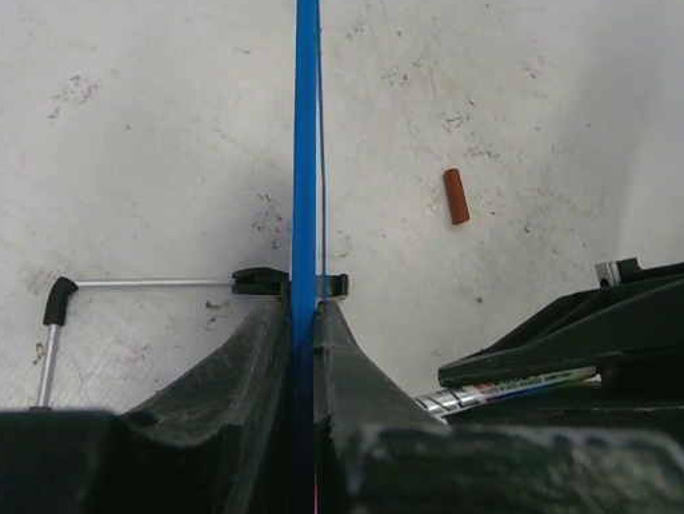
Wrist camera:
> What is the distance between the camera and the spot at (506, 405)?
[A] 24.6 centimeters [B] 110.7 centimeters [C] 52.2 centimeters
A
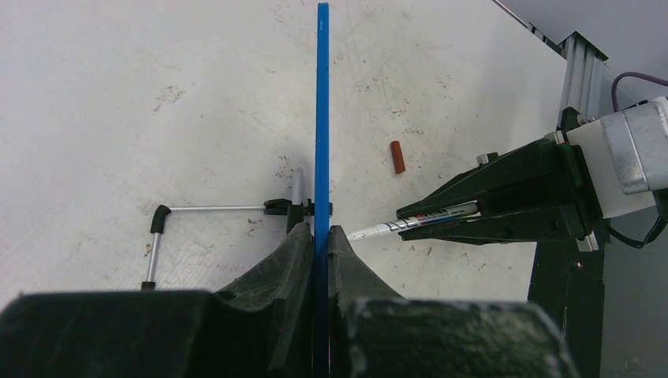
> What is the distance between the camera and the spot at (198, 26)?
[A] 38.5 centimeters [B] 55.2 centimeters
A
